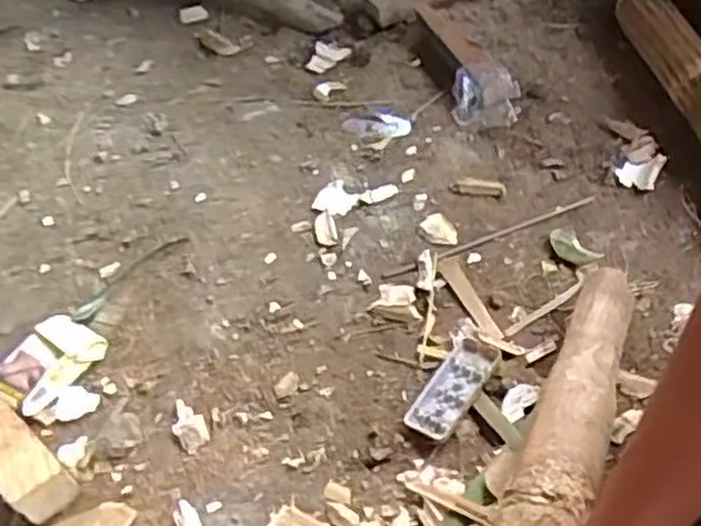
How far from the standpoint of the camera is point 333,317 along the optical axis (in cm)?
76.6

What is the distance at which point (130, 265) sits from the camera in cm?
87.0

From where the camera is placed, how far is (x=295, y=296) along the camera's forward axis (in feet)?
2.585

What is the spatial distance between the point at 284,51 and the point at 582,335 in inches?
28.98

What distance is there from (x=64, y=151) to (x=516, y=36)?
0.634 metres

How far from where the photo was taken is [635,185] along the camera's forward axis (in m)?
0.845

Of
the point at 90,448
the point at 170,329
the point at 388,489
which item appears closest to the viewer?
the point at 388,489

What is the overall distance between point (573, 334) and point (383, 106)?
506 mm

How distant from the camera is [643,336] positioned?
69.1cm

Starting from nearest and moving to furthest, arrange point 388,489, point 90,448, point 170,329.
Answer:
point 388,489 → point 90,448 → point 170,329

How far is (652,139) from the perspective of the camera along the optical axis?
891 millimetres

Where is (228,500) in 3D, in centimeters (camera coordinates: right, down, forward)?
(-10.2, 20.8, 64.5)

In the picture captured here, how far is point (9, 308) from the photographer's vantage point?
34.12 inches

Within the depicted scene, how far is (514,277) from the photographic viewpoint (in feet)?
2.546

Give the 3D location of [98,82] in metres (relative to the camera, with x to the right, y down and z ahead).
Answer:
(-0.336, -0.239, 1.179)

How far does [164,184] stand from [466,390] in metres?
0.467

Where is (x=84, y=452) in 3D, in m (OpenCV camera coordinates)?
(-0.236, 0.179, 0.716)

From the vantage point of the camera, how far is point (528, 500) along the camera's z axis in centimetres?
51.0

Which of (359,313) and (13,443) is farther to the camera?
(359,313)

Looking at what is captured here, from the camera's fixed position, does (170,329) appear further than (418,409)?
Yes

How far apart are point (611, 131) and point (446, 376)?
441 millimetres

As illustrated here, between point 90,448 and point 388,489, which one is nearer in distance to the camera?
point 388,489

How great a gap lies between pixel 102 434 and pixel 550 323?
43.5 centimetres
